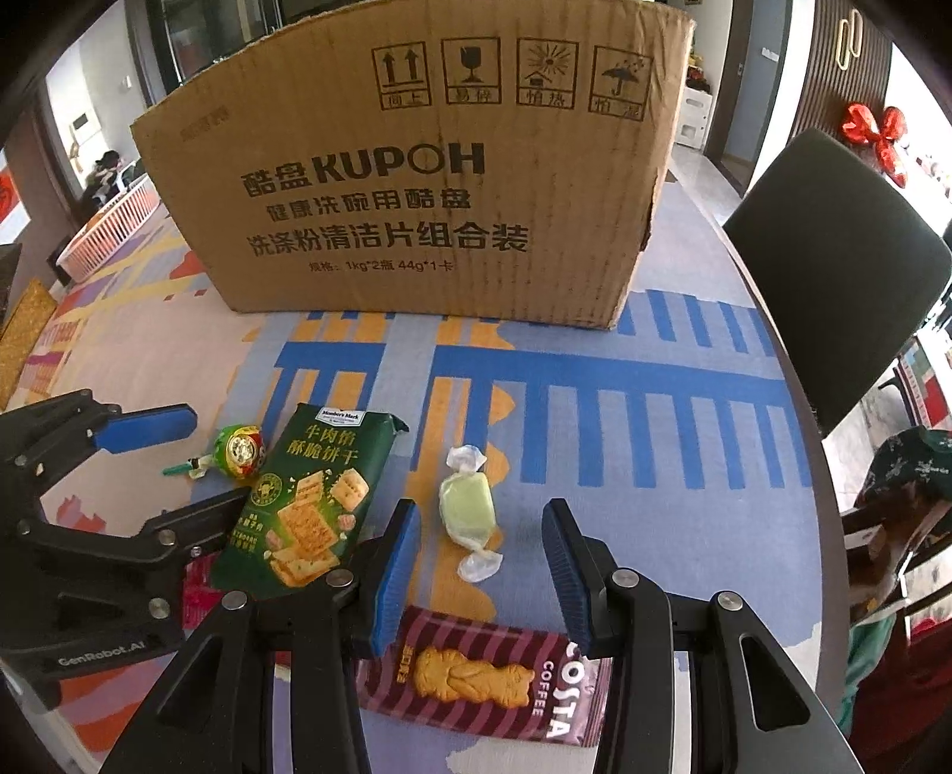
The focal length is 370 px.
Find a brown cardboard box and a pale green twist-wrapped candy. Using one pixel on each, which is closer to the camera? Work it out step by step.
Brown cardboard box: pixel (444, 157), depth: about 10.1 cm
Pale green twist-wrapped candy: pixel (467, 511), depth: about 12.2 cm
Comparison: 10.1 < 12.2
Answer: brown cardboard box
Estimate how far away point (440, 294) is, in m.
0.17
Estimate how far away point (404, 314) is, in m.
0.18
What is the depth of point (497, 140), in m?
0.09
